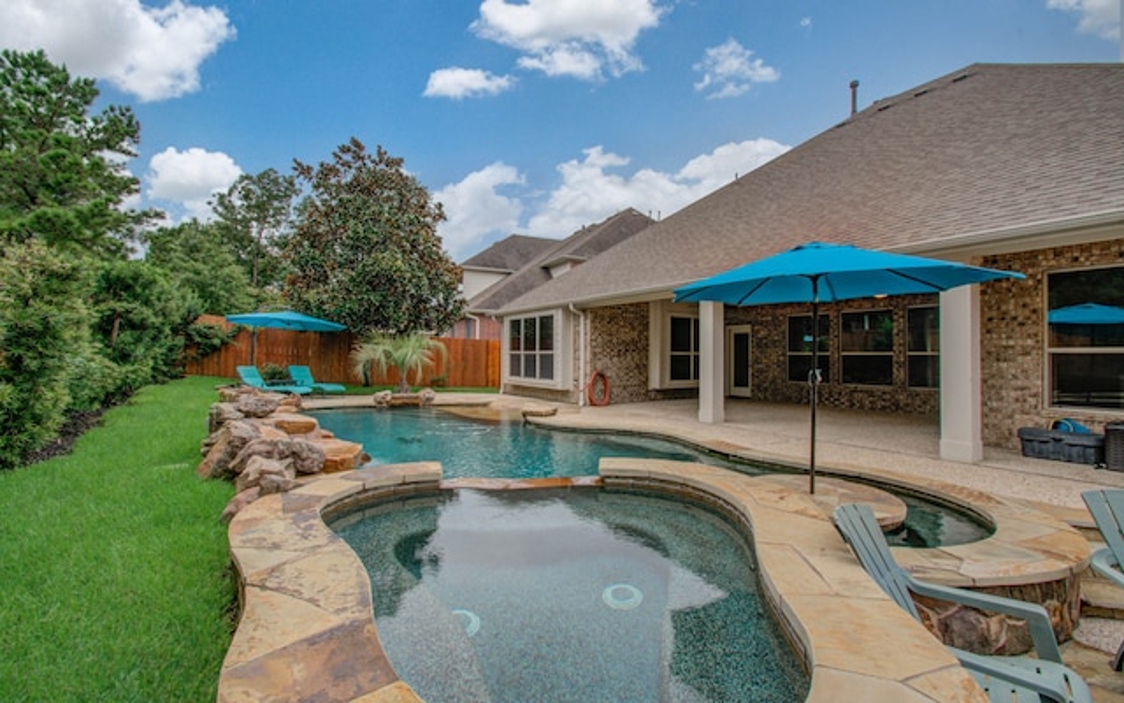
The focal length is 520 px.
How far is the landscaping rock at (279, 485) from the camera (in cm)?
455.9
